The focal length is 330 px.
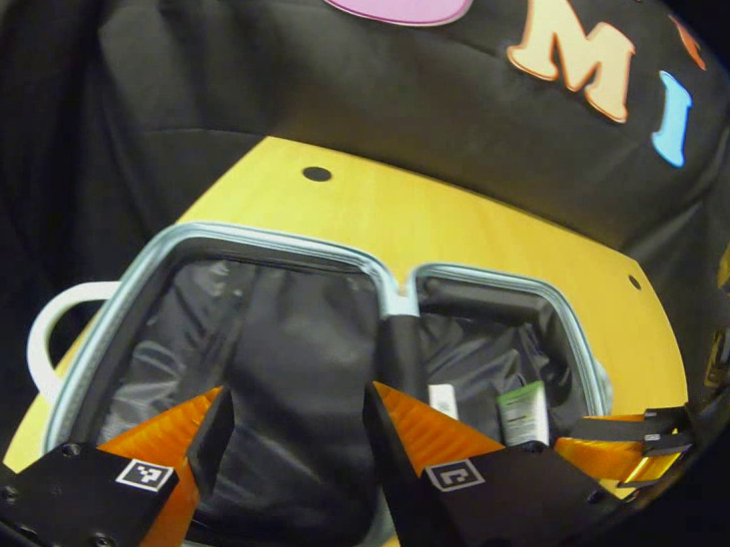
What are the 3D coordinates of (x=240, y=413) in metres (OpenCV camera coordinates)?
(-0.084, 0.116, 0.195)

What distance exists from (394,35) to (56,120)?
0.641m

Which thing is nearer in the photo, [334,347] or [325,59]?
[334,347]

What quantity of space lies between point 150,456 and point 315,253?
0.812 feet

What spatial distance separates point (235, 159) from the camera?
23.48 inches

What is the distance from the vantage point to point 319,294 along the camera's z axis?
28.7 centimetres

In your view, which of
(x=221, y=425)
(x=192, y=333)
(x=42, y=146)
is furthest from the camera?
(x=42, y=146)

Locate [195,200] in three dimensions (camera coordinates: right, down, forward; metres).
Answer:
(-0.387, -0.194, 0.644)

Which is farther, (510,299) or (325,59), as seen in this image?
(325,59)

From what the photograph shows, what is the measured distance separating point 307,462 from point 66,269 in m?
0.684

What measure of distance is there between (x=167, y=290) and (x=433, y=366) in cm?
26.7

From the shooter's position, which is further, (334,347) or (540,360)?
(540,360)

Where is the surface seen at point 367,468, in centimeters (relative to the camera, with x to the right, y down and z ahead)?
(1.1, 16.2, 19.5)

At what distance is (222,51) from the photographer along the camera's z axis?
0.413 metres

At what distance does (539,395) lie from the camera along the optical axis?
25.6 centimetres

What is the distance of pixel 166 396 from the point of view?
18.2cm

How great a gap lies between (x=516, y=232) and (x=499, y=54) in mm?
377

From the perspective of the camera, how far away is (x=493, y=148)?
550mm

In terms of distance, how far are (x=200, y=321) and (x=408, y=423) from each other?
0.200 metres

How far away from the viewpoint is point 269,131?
561mm

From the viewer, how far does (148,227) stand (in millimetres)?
646

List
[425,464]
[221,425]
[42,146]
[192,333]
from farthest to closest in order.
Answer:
[42,146] → [192,333] → [221,425] → [425,464]

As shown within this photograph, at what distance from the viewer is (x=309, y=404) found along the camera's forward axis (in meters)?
0.218
